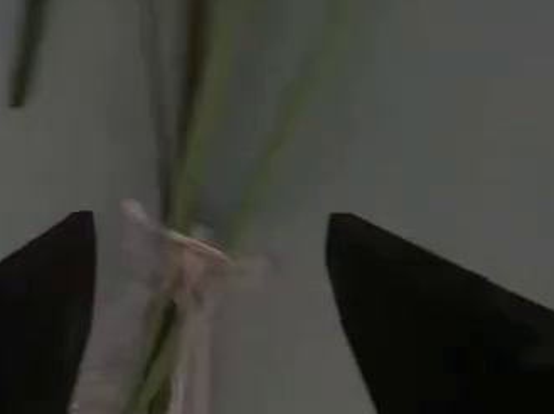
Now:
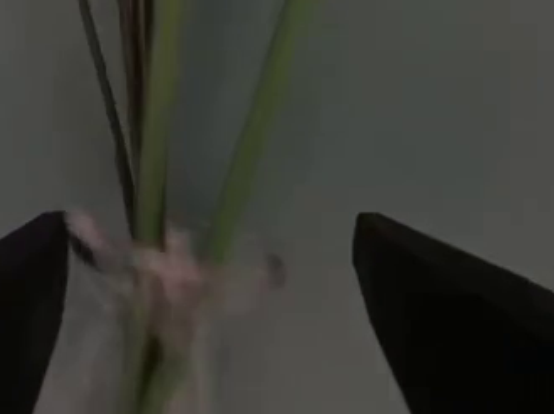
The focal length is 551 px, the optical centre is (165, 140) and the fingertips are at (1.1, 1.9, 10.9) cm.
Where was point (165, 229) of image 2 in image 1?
[190, 225]
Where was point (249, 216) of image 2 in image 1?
[262, 223]
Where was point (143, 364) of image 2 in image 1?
[161, 325]
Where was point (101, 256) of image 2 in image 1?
[143, 229]
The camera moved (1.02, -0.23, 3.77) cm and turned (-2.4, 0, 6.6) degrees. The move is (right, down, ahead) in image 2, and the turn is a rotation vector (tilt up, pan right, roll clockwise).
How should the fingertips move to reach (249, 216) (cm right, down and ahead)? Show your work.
Same point in image 1: (262, 223)
Lens distortion: small
With the camera's turn undone = (262, 223) rotated by (2.4, 0, -6.6) degrees = (269, 188)
Disparity in y = 188 - 216 = -28 px
Pixels from centre = 188 - 140 = 48 px
Depth = (focal length × move down - pixels from centre × move ahead) / disparity = (551 × (-0.23) - 48 × 3.77) / (-28) = (-126.73 - 180.96) / (-28) = -307.69 / (-28) = 11.0 cm
Right of the camera = (x - centre x) × depth / focal length = (249 - 165) × 11.0 / 551 = 1.7 cm
Down from the camera = (y - centre y) × depth / focal length = (216 - 140) × 11.0 / 551 = 1.5 cm
From the fingertips = (right, down, depth) - fingertips = (1.7, 1.5, 11.0) - (1.1, 1.9, 10.9) = (0.6, -0.4, 0.1) cm
Is that point where the fingertips would close? yes
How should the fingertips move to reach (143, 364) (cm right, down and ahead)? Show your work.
Same point in image 1: (161, 325)
Lens distortion: small
With the camera's turn undone = (161, 325) rotated by (2.4, 0, -6.6) degrees = (181, 299)
Disparity in y = 299 - 364 = -65 px
Pixels from centre = 299 - 140 = 159 px
Depth = (focal length × move down - pixels from centre × move ahead) / disparity = (551 × (-0.23) - 159 × 3.77) / (-65) = (-126.73 - 599.43) / (-65) = -726.16 / (-65) = 11.2 cm
Right of the camera = (x - centre x) × depth / focal length = (143 - 165) × 11.2 / 551 = -0.4 cm
Down from the camera = (y - centre y) × depth / focal length = (364 - 140) × 11.2 / 551 = 4.6 cm
From the fingertips = (right, down, depth) - fingertips = (-0.4, 4.6, 11.2) - (1.1, 1.9, 10.9) = (-1.5, 2.7, 0.3) cm
Is that point where the fingertips would close? no
